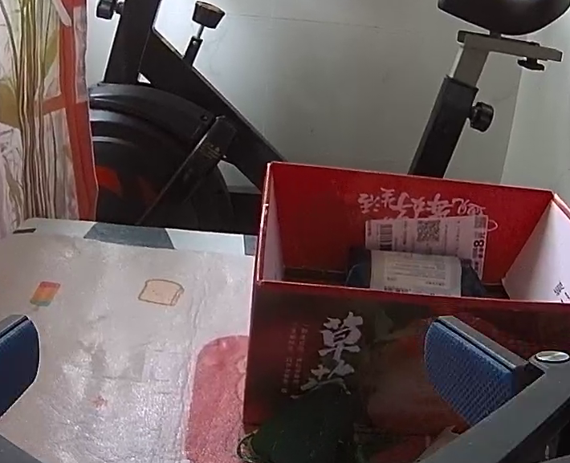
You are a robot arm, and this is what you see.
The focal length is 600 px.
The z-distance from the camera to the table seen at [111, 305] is 570 mm.
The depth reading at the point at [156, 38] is 1000 mm.
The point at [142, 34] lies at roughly 990 mm from the camera.
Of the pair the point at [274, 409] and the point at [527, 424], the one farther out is the point at [274, 409].
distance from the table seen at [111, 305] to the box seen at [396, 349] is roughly 293 mm
